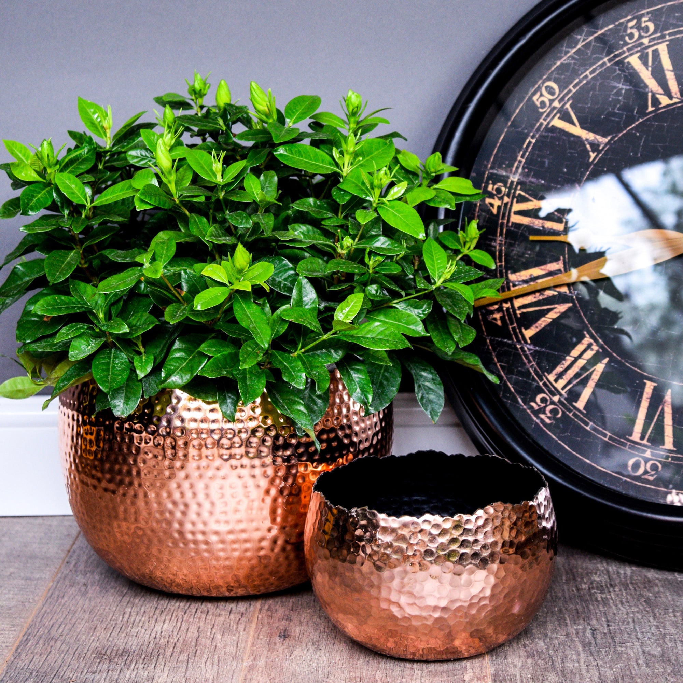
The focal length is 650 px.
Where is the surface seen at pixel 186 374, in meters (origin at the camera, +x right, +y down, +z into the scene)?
(-0.18, 0.04, 0.76)

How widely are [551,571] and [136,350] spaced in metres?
0.58

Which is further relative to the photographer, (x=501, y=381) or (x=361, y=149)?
(x=501, y=381)

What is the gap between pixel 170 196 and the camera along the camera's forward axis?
2.63 feet

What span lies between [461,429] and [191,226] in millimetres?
680

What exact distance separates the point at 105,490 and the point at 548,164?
87 cm

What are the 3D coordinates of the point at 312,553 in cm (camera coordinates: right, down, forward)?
(-3, 26, 78)

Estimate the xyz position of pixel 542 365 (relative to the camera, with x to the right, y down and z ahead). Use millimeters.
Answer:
(345, 41, 1113)

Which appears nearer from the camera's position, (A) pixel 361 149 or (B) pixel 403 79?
(A) pixel 361 149

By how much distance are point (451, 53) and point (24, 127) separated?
79 cm

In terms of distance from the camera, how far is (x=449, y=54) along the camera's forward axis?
1168mm

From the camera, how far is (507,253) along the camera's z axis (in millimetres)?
1123

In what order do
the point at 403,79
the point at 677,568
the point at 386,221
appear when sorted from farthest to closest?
1. the point at 403,79
2. the point at 677,568
3. the point at 386,221

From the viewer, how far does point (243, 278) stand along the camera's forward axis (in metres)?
0.73

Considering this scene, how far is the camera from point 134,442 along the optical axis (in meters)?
0.85

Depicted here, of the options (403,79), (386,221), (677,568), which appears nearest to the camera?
(386,221)

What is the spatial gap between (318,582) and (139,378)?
33 cm

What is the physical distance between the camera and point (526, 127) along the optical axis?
1105 millimetres

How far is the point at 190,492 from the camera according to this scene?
2.77 feet

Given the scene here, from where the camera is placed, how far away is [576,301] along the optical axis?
1108 mm

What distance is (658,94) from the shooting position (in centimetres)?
106

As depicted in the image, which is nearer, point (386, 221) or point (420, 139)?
point (386, 221)

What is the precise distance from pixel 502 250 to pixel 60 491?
0.94 metres
